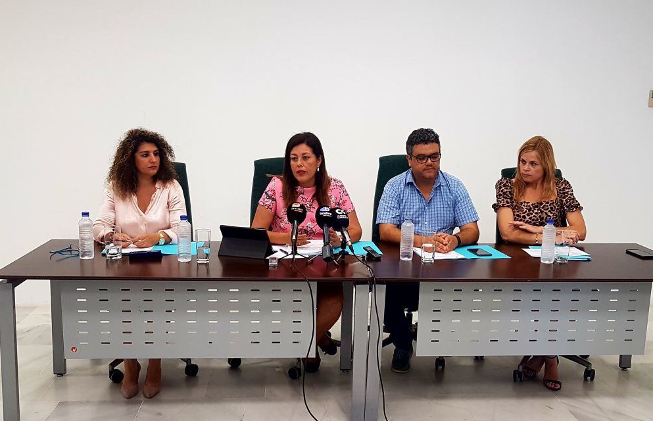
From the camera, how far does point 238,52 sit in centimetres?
359

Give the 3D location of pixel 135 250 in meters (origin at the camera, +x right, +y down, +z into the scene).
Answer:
(-0.86, 0.18, 2.42)

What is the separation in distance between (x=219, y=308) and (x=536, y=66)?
9.17 ft

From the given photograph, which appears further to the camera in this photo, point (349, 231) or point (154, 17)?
point (154, 17)

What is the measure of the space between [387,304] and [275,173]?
36.4 inches

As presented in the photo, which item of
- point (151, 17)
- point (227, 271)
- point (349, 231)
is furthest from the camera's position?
point (151, 17)

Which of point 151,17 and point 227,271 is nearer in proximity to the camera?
point 227,271

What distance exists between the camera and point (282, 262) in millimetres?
2302

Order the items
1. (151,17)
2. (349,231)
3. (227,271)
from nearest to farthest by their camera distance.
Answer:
1. (227,271)
2. (349,231)
3. (151,17)

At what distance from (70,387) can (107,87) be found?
1.95 metres

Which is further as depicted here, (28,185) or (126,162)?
(28,185)

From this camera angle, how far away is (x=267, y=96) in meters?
3.64

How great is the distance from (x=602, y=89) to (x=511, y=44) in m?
0.73

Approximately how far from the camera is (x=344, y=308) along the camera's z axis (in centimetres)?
281

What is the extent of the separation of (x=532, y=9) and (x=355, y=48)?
1244mm

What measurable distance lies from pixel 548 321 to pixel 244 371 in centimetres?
149

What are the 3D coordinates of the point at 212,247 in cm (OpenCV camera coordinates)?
(-55, 17, 257)

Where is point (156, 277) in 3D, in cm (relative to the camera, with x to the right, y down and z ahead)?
(-65, 26, 206)

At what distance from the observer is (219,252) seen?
240 cm

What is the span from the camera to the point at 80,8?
3.49m

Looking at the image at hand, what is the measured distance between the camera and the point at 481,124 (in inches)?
149

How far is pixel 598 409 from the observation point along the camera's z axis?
248 centimetres

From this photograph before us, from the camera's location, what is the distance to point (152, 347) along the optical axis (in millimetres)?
2236
